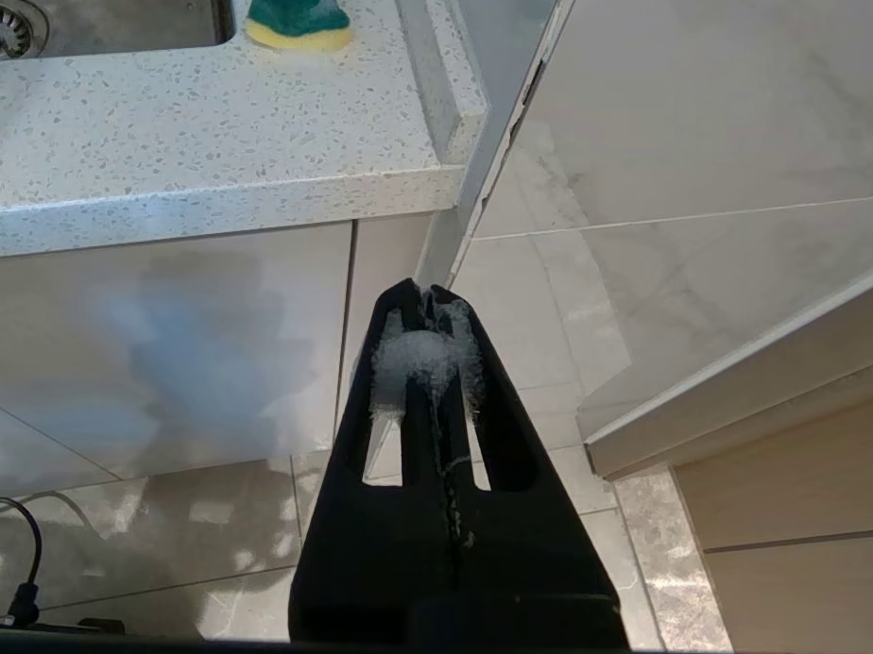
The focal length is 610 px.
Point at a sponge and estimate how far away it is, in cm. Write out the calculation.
Position in the image: (298, 19)
Endpoints: (245, 19), (349, 19)
Size in the image = 349 − 245 = 104 px
True size ≈ 5.4 cm
Depth = focal length × true size ÷ size in the image = 610 × 5.4 ÷ 104 = 31.7 cm
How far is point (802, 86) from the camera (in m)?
0.26
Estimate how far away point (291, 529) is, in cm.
96.8
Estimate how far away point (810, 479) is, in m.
0.75
